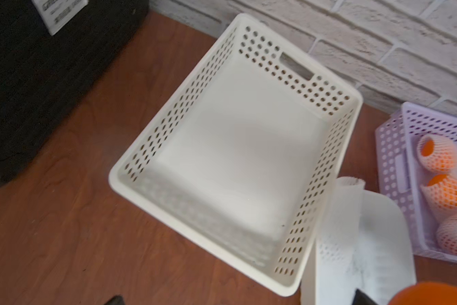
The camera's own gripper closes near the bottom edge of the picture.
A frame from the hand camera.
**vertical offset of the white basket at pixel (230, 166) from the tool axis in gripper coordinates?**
down: 8.3 centimetres

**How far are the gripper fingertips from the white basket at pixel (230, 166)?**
30.3 centimetres

